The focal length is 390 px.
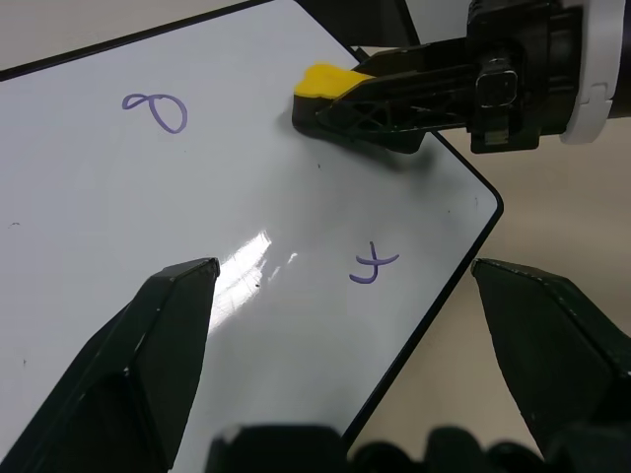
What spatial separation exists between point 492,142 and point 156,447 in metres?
0.16

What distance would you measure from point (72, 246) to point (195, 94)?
9.3 cm

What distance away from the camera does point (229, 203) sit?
16.9cm

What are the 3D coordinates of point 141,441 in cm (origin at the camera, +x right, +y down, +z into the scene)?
(-3.0, 3.5, 6.5)

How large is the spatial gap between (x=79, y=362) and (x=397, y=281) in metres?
0.14

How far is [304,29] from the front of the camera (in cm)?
23.5

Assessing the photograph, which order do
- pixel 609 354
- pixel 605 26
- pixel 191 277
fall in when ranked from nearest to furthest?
1. pixel 609 354
2. pixel 191 277
3. pixel 605 26

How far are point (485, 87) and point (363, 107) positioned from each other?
50 mm

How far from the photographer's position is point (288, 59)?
0.718 ft

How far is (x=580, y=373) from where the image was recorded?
6.5 centimetres

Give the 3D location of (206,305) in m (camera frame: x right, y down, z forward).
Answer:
(-0.027, 0.017, 0.097)

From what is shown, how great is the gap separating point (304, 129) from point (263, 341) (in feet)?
0.36

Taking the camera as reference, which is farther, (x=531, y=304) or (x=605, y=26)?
(x=605, y=26)

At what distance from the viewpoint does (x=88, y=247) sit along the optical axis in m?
0.14

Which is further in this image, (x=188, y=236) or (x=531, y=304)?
(x=188, y=236)

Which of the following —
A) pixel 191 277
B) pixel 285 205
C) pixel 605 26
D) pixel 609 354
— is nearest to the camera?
pixel 609 354

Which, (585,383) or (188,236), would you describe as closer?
(585,383)

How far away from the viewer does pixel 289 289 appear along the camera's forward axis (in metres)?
0.16

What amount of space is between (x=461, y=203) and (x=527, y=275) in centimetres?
14.9

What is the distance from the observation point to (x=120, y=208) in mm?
150

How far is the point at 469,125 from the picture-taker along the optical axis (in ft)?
0.53

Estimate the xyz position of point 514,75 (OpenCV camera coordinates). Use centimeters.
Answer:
(7.3, -6.0, 14.0)

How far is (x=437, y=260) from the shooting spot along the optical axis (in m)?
0.20
